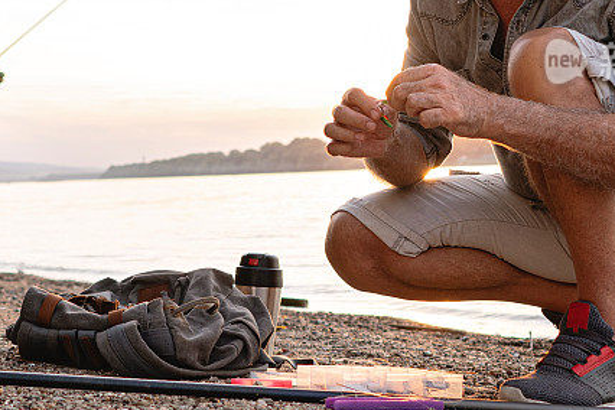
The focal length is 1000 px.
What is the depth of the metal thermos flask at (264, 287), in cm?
359.7
